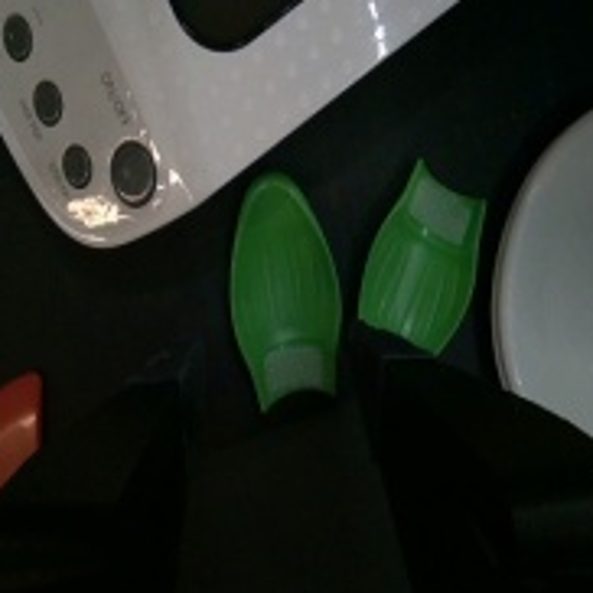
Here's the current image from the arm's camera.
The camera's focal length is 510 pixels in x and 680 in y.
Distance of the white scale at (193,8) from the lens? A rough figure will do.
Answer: Somewhere near 128 millimetres.
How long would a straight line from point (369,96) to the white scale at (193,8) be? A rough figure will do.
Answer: It comes to 64 millimetres.
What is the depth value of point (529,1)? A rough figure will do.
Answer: Looks like 174 millimetres.
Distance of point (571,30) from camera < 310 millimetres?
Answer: yes
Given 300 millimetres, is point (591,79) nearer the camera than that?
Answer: yes
